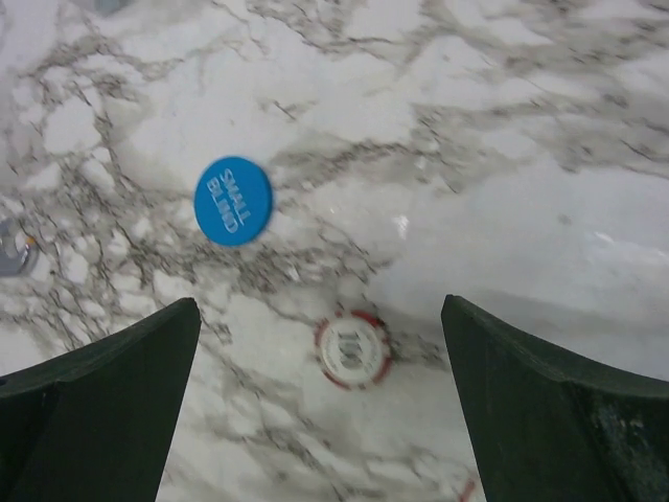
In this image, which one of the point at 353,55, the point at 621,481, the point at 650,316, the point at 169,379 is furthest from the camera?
the point at 353,55

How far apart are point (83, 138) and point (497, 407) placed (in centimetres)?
30.3

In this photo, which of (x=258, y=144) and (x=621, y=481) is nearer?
(x=621, y=481)

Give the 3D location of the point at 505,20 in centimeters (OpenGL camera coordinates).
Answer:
(7.3, 10.1, -17.6)

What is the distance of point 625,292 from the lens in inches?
6.36

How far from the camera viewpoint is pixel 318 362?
0.214 m

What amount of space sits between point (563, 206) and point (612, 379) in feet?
0.372

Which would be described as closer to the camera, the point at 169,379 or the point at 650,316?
the point at 169,379

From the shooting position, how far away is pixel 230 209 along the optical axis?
22.8 centimetres

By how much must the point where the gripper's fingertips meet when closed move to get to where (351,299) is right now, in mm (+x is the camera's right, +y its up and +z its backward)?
(13, -4, -58)

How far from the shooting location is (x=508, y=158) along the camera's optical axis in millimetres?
177

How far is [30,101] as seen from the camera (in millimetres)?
301

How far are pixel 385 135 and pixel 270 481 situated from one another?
0.196 m

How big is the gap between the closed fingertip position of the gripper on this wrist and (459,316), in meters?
0.049

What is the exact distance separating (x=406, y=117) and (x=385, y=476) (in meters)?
0.175

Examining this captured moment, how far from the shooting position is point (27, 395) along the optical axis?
6.9 centimetres

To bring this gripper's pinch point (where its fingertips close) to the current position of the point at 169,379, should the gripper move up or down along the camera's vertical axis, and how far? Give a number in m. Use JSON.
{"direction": "down", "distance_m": 0.018}

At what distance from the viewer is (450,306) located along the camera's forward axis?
0.469 ft

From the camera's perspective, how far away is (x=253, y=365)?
0.230m

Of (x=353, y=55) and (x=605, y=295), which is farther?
(x=353, y=55)

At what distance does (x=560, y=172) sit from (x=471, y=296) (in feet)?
0.210

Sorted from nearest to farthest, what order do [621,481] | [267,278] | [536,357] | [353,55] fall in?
[621,481], [536,357], [353,55], [267,278]

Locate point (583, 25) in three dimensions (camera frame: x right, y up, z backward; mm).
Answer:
(100, 92, -165)

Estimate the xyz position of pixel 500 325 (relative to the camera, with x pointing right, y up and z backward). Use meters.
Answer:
(0.044, -0.020, -0.111)

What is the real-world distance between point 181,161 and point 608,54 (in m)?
0.221

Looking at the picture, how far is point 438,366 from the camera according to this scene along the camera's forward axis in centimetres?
19.1

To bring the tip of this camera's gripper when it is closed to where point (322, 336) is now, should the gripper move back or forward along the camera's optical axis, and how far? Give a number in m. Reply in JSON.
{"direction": "forward", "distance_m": 0.064}
